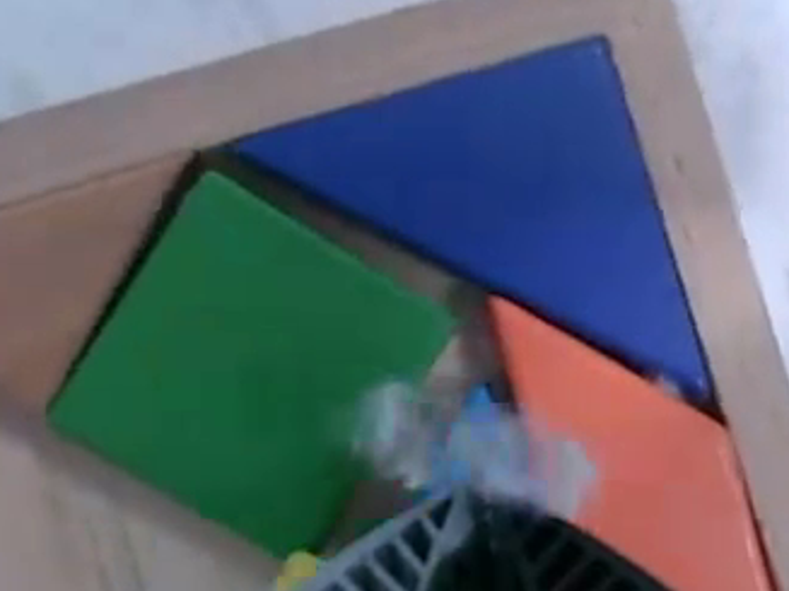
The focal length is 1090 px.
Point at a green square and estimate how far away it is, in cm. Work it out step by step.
Position in the image: (228, 367)
Opposite edges: (175, 495), (326, 243)
Apparent size = sqrt((326 - 175)^2 + (495 - 243)^2) = 294 px
Real size: about 3.2 cm
Depth = focal length * real size / apparent size = 1090 * 3.2 / 294 = 11.9 cm
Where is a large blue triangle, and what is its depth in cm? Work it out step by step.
Position in the image: (503, 170)
Opposite edges: (467, 279), (592, 39)
Apparent size = sqrt((592 - 467)^2 + (279 - 39)^2) = 271 px
Real size: about 3.1 cm
Depth = focal length * real size / apparent size = 1090 * 3.1 / 271 = 12.5 cm
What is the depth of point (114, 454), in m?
0.120
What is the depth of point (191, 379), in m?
0.120
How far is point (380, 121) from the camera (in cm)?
12.2
